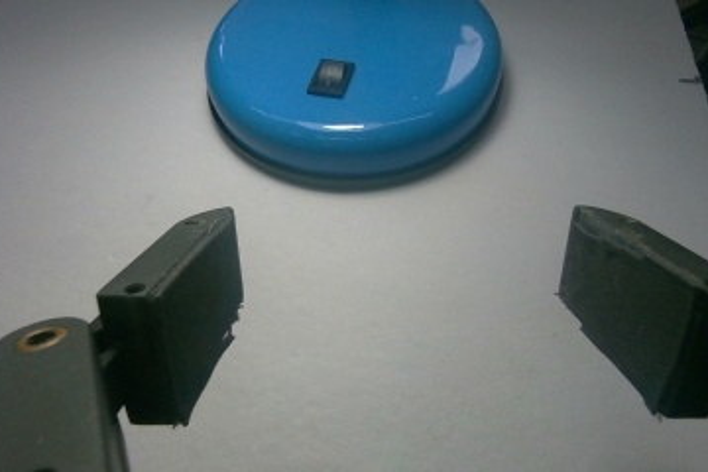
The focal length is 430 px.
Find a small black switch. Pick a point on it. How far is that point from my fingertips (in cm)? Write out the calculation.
Where the fingertips would meet: at (404, 260), depth ~ 11.2 cm
Small black switch: at (331, 77), depth ~ 17.8 cm
Ahead = object depth - fingertip depth = 17.8 - 11.2 = 6.6 cm
Right of the fingertips ~ -2.5 cm
Down from the fingertips ~ -7.3 cm
Straight-line distance = sqrt(ahead**2 + right**2 + down**2) = sqrt(6.6**2 + (-2.5)**2 + (-7.3)**2) = 10.2 cm
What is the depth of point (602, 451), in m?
0.128
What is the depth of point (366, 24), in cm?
19.9
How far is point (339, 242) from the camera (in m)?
0.168
